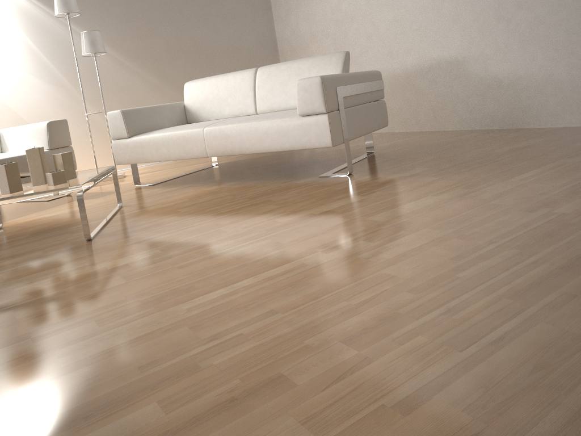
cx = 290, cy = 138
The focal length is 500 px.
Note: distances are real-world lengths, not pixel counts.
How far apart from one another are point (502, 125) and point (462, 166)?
4.63ft

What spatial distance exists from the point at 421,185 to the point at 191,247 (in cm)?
108

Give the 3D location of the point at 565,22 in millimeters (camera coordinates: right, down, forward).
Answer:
(1810, -760, 3272)

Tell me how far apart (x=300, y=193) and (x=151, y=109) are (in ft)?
5.56

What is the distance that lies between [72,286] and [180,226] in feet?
2.15

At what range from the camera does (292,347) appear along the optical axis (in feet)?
3.29

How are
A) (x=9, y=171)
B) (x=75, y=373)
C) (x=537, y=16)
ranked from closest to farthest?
(x=75, y=373)
(x=9, y=171)
(x=537, y=16)

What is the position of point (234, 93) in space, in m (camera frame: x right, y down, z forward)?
(-0.42, -0.34, 3.73)

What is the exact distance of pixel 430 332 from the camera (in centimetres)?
97

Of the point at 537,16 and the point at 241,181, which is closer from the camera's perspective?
the point at 241,181

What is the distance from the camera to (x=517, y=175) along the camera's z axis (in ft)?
7.20

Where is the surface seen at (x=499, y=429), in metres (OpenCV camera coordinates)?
(0.29, 0.40, 0.69)

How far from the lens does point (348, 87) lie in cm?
290

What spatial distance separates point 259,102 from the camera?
361 cm

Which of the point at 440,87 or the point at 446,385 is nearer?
the point at 446,385

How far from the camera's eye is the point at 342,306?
3.79ft

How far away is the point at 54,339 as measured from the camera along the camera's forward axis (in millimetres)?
1214

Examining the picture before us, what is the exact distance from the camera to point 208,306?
127cm

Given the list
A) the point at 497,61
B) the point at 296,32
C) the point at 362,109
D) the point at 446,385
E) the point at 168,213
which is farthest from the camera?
the point at 296,32

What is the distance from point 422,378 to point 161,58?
4892mm

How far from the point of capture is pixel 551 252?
50.3 inches

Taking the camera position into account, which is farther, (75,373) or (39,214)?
(39,214)

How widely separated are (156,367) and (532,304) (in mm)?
782
